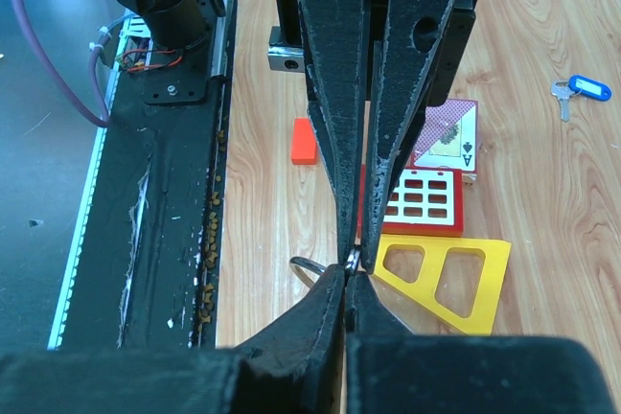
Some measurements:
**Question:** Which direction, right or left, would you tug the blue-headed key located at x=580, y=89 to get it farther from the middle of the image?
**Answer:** Right.

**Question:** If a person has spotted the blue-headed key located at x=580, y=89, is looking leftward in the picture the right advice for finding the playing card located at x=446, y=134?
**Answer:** Yes.

